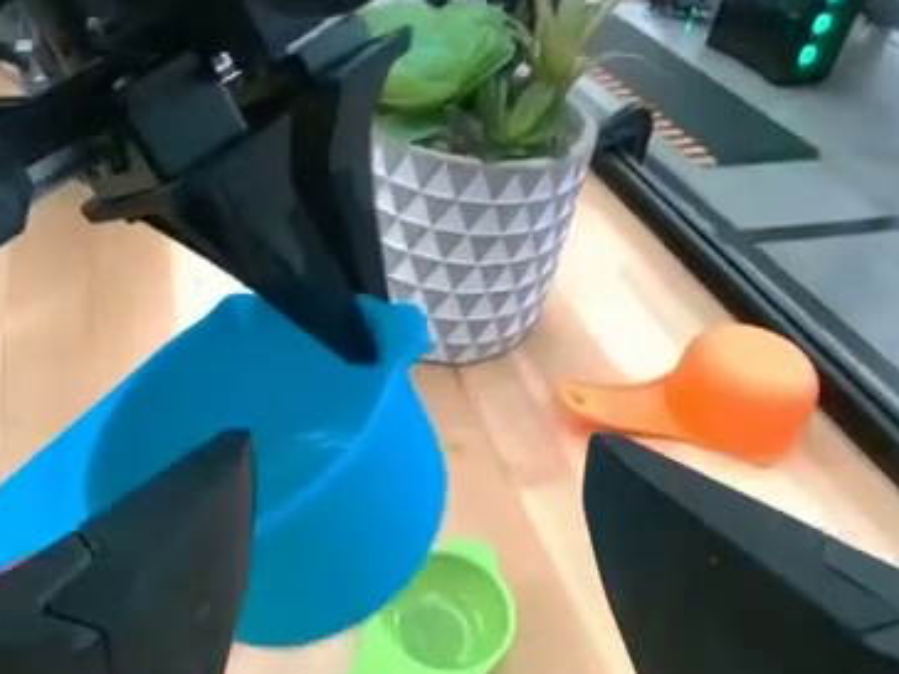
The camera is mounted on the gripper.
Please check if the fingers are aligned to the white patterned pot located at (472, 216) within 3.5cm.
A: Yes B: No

B

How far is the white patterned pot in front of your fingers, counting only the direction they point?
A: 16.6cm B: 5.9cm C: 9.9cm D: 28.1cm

D

